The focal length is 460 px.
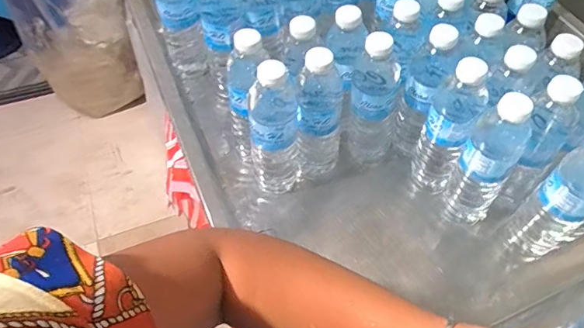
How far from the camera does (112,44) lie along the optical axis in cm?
177.1

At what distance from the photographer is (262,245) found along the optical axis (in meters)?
0.362

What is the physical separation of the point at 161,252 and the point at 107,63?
1.677 m

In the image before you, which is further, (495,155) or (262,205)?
(262,205)

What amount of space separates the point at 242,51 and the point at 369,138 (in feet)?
0.767

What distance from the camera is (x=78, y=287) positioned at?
246 mm

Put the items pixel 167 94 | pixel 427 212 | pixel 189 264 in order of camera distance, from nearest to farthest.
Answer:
pixel 189 264 < pixel 427 212 < pixel 167 94

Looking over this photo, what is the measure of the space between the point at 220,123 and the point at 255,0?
0.647 feet

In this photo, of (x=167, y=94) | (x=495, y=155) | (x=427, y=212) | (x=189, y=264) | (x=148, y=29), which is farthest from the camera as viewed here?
(x=148, y=29)

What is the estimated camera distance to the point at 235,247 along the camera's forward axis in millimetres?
356

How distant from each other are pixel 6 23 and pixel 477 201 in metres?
2.157

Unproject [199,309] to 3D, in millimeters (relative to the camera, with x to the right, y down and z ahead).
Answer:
(-65, 103, 320)

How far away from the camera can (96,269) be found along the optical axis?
26.2 centimetres

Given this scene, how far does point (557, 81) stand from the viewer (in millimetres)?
475

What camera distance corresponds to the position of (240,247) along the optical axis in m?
0.357

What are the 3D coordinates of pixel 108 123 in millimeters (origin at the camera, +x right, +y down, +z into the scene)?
(-770, -168, 1930)

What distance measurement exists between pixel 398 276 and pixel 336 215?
118 millimetres

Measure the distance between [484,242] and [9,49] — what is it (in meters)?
2.436

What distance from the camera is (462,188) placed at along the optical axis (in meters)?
0.581

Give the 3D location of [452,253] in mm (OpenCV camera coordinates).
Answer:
(230, 128, 645)

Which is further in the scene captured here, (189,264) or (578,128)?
(578,128)

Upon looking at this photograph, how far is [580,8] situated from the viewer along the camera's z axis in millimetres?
772

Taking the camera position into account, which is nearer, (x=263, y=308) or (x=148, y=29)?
(x=263, y=308)
